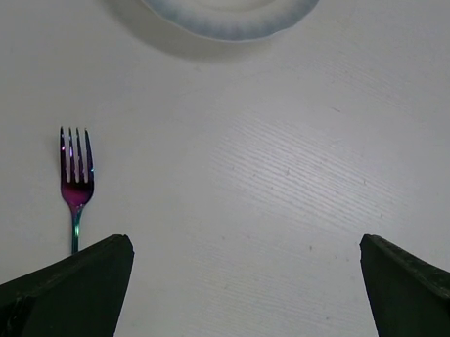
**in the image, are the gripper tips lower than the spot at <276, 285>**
no

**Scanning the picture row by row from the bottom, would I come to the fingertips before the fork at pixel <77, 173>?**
yes

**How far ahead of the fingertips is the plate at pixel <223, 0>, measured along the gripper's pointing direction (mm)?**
~307 millimeters

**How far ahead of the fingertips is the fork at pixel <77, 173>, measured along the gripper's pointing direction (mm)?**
~141 millimeters

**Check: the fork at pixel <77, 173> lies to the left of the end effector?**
yes

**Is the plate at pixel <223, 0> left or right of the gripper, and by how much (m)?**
0.029 meters left

